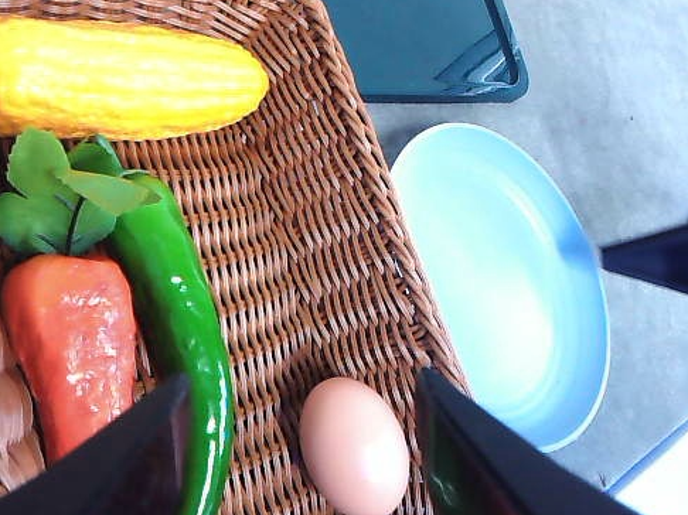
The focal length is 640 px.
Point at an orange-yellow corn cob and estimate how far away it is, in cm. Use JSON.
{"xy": [108, 75], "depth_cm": 23.9}
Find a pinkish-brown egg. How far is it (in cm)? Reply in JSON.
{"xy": [356, 446], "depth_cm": 26.2}
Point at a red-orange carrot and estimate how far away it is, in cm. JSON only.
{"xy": [72, 340], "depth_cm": 21.1}
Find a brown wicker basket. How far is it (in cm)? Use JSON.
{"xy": [322, 248], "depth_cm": 31.0}
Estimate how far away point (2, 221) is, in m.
0.210
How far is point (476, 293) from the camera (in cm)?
40.7
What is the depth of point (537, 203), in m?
0.459
